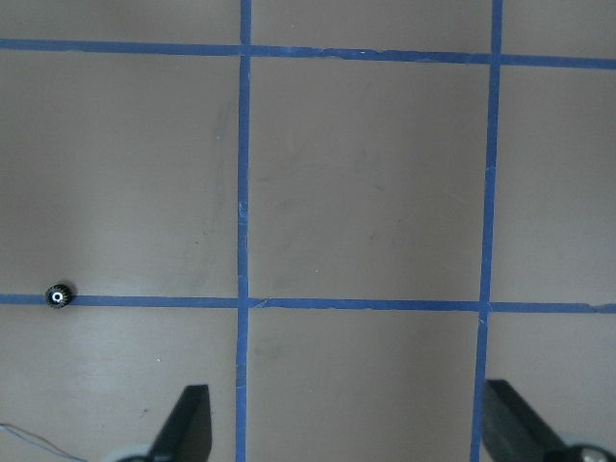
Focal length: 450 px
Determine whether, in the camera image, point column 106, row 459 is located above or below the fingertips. below
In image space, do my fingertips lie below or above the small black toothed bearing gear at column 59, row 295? below
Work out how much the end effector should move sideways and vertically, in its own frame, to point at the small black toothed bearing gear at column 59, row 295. 25.1 centimeters left, 3.3 centimeters down
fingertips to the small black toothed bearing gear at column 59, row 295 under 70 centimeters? yes
